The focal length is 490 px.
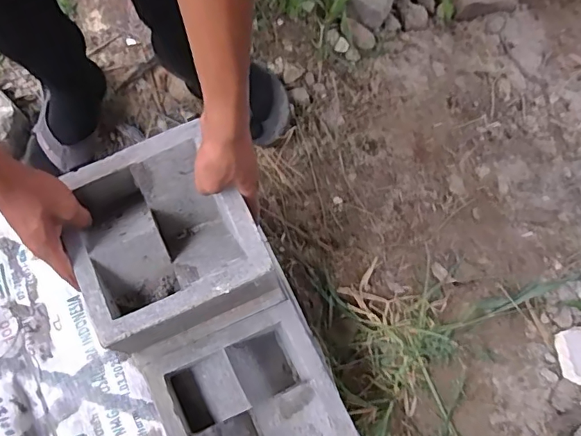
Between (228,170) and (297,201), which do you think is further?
(297,201)

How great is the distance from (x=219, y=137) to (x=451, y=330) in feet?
1.399

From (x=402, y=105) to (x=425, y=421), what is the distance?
490 mm

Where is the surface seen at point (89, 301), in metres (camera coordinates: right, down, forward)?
(-0.209, 0.087, 0.486)

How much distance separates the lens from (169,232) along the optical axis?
0.572 m

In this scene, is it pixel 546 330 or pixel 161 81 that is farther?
pixel 161 81

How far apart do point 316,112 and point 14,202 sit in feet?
1.634

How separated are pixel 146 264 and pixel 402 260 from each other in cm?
37.4

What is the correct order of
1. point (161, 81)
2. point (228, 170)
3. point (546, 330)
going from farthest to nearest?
point (161, 81) → point (546, 330) → point (228, 170)

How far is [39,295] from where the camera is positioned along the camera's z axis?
27.19 inches

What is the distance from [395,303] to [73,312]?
18.10 inches

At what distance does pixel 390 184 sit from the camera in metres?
0.768

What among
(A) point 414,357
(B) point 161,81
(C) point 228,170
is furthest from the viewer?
(B) point 161,81

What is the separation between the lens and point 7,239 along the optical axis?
0.714 metres

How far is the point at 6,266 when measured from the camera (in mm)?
698

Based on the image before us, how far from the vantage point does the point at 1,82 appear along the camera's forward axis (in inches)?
31.99

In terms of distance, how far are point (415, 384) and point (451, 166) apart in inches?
14.25

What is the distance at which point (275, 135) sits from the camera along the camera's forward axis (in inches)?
30.45

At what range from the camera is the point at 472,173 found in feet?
2.730

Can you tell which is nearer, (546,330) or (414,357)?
(414,357)

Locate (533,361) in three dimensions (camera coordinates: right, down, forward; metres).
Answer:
(0.342, 0.205, 0.698)

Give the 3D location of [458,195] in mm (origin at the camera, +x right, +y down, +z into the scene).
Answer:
(264, -33, 800)

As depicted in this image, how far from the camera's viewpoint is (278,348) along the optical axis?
2.068ft
